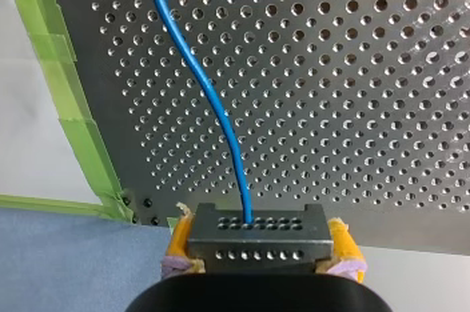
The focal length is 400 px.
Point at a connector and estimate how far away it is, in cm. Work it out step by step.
Location: (258, 231)
Edges: (190, 237), (330, 239)
Size in pixels = √((330 - 190)² + (239 - 237)²) = 140 px
True size ≈ 4.0 cm
Depth = focal length · true size / size in pixels = 400 · 4.0 / 140 = 11.4 cm
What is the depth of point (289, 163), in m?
0.398
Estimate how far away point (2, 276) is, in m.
0.654
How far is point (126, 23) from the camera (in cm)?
34.2
